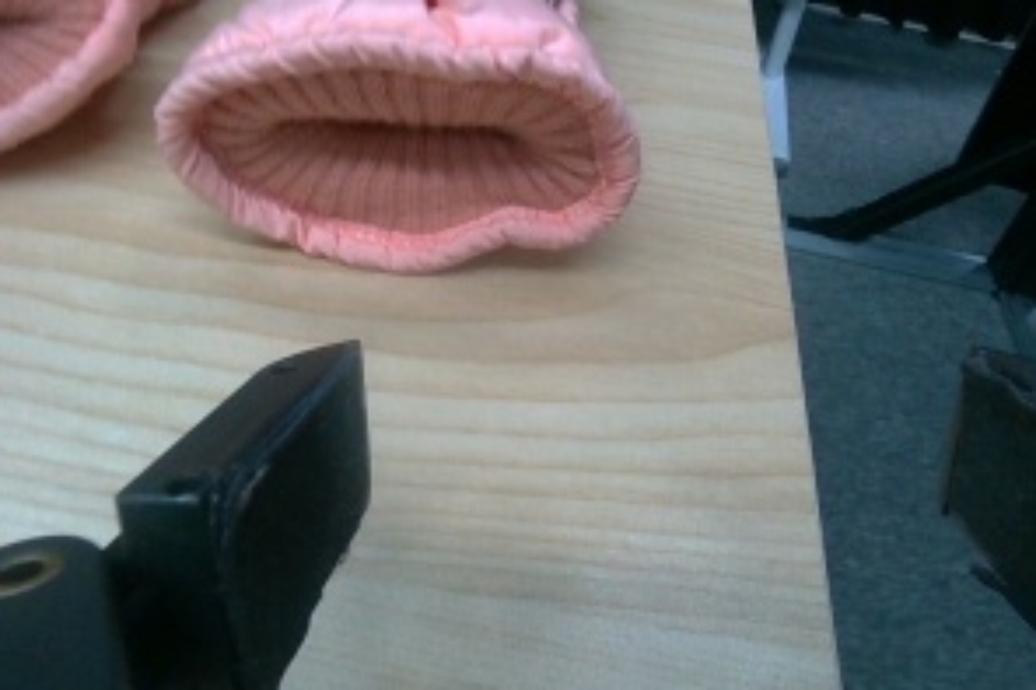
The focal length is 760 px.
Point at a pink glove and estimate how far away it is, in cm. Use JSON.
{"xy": [393, 117], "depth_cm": 15.6}
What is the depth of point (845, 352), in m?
1.104
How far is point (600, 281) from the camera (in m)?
0.185
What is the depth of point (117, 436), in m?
0.136
